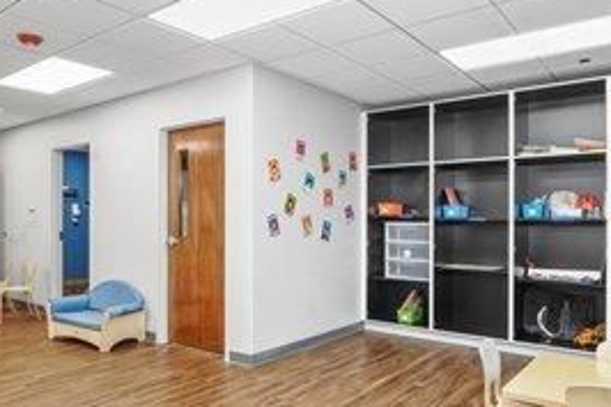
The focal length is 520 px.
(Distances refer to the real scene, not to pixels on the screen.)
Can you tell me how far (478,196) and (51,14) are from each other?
4.57 meters

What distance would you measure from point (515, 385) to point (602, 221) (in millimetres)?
3114

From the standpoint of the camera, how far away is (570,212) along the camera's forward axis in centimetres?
511

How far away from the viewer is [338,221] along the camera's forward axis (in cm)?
596

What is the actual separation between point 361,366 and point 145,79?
3.55 meters

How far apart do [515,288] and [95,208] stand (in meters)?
4.91

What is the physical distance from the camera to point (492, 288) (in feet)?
19.0

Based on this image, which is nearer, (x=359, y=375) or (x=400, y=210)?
(x=359, y=375)

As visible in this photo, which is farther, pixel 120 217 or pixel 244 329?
pixel 120 217

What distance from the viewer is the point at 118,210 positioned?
5982 millimetres

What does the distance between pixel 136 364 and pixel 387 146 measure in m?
3.86

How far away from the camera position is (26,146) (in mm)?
7597

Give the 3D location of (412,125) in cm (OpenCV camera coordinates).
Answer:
(129, -93, 641)

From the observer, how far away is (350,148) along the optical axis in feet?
20.4

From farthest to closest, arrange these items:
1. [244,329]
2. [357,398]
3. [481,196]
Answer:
[481,196] > [244,329] > [357,398]

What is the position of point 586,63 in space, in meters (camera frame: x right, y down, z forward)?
(2.51, -1.24, 4.80)

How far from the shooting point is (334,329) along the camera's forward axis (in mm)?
5817

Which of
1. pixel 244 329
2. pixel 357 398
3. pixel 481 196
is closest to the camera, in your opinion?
pixel 357 398

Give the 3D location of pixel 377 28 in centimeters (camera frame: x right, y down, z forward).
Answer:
(53, -129, 395)

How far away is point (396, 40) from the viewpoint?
419 cm

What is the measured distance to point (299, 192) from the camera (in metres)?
5.37

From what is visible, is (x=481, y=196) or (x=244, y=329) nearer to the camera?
(x=244, y=329)

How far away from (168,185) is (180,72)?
1221mm
